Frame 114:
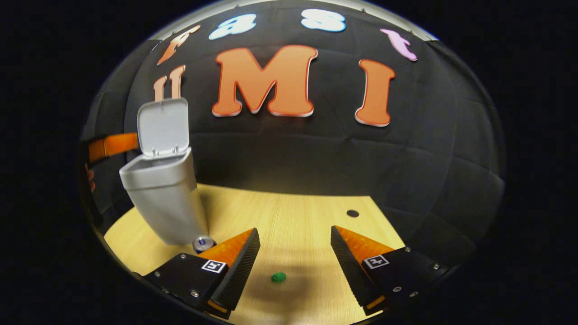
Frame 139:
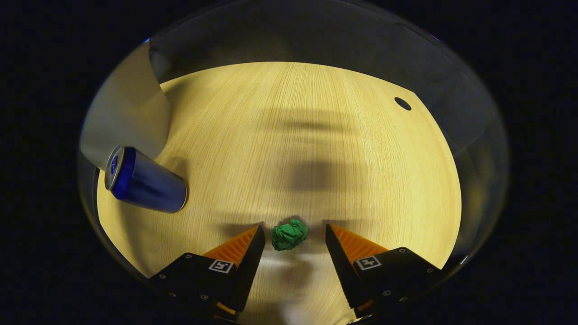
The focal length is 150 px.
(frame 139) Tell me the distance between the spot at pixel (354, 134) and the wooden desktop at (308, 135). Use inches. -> 2.9
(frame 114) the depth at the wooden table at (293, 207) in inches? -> 19.7
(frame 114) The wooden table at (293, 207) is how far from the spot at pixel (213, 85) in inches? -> 24.6
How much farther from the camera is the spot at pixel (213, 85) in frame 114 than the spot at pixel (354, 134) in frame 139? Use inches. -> 9.0
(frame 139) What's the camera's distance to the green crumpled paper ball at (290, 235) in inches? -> 5.1
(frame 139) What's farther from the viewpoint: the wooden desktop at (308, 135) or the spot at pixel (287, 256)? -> wooden desktop at (308, 135)
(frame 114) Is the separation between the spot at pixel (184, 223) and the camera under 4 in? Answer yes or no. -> No
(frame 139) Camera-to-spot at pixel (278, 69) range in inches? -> 11.5
